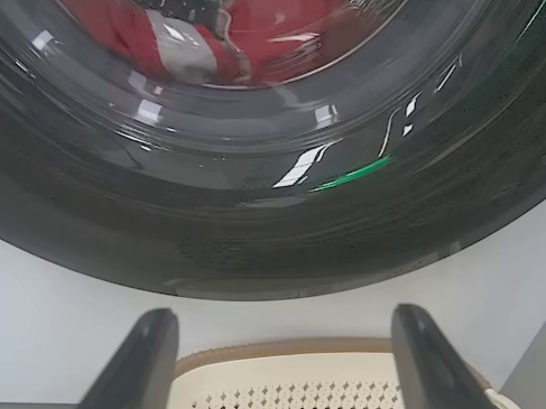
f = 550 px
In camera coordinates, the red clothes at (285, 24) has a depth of 16.1 inches.
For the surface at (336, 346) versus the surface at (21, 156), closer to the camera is the surface at (21, 156).
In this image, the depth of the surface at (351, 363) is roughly 18.9 inches.
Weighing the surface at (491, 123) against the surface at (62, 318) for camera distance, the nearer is the surface at (491, 123).
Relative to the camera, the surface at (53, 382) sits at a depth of 20.1 inches.
